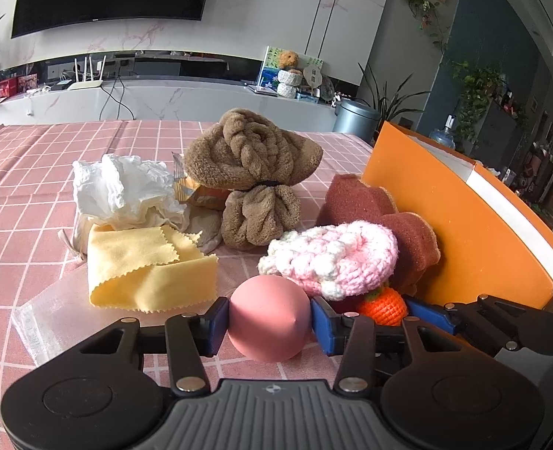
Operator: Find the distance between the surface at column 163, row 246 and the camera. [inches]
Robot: approx. 6.7 inches
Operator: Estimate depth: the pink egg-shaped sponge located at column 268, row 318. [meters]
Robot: approx. 0.124 meters
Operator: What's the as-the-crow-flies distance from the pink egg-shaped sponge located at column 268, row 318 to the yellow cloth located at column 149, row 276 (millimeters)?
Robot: approx. 78 millimeters
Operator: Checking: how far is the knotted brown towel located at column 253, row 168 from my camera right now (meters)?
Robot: approx. 0.219 meters
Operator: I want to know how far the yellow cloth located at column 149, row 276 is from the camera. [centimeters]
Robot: approx. 15.0 centimeters
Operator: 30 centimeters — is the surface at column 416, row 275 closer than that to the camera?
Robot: yes
